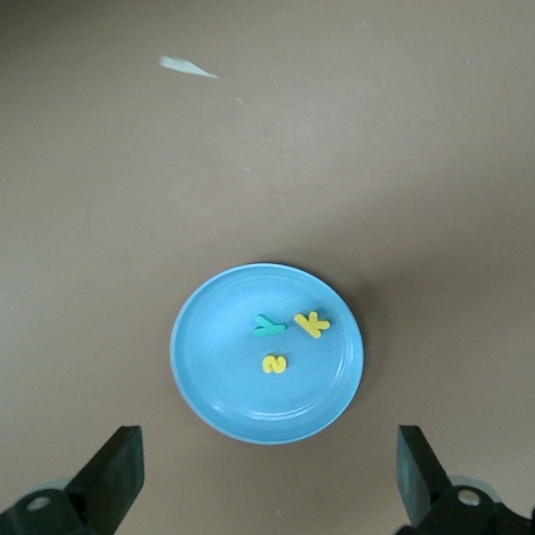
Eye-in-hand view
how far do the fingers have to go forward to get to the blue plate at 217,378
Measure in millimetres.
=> Looks like 293 mm.
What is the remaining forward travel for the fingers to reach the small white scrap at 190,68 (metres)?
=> Still 0.269 m.
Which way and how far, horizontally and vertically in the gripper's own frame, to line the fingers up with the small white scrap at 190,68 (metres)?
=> The in-plane displacement from the gripper axis to the small white scrap at 190,68 amounts to 0.094 m to the left and 0.235 m up.
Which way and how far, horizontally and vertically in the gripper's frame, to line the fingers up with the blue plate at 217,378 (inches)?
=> The in-plane displacement from the gripper axis to the blue plate at 217,378 amounts to 3.0 in to the left and 3.1 in down.
